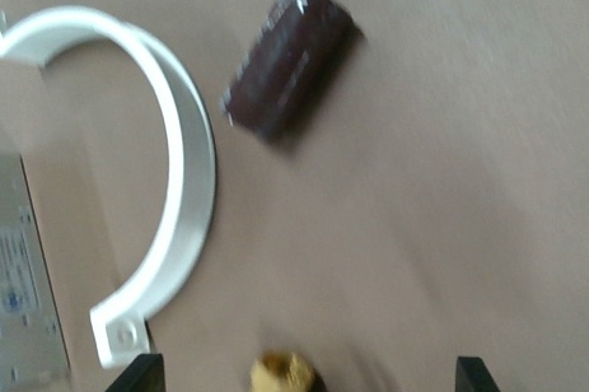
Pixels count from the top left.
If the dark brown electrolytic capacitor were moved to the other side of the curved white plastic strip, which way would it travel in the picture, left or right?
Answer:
left
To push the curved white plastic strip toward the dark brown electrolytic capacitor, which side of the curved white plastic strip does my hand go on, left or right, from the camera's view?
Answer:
left
